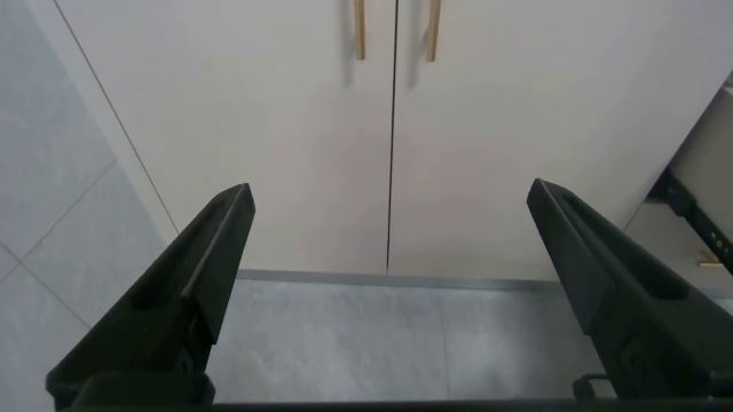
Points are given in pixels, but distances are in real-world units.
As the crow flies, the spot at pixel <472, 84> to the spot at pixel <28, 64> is 21.0 inches.
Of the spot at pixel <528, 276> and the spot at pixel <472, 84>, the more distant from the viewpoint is the spot at pixel <528, 276>.
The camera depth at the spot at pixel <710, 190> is 18.3 inches.
